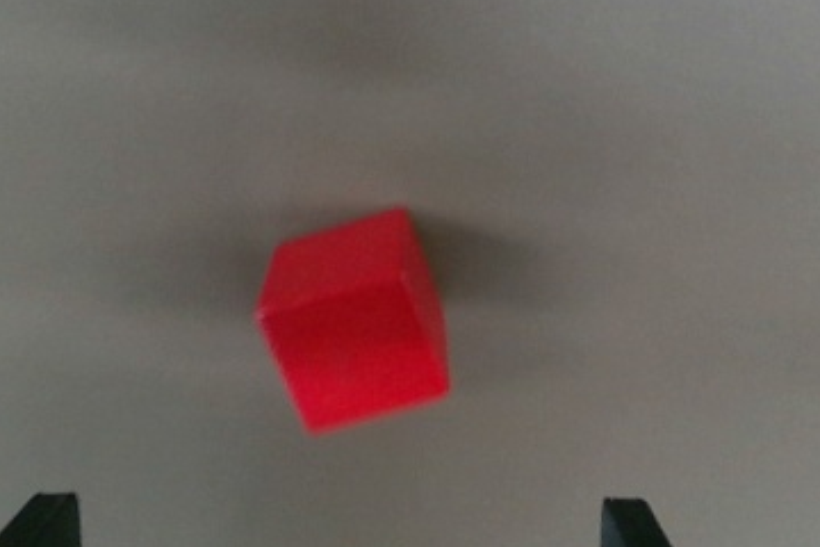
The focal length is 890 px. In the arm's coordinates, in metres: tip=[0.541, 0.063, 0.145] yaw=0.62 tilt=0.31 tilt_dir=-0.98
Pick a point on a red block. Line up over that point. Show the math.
Red block: at (349, 311)
Where the gripper would land: (371, 189)
Offset right in the image ≈ -0.005 m
Offset up in the image ≈ -0.020 m
Image right, in the arm's axes = (cos(yaw), sin(yaw)) = (cos(0.62), sin(0.62)) = (0.814, 0.581)
Image up, in the arm's axes = (-sin(yaw), cos(yaw)) = (-0.581, 0.814)
Move = offset right × image right + offset up × image up = -0.005 × (0.814, 0.581) + (-0.020) × (-0.581, 0.814) = (0.008, -0.019) m
New position = tip + move = (0.541, 0.063) + (0.008, -0.019) = (0.549, 0.044) m
Distance to move = √(0.008² + (-0.019)²) = 0.021 m
Lined up before the move (within 0.02 m)? 0.021 ≥ 0.02, so no
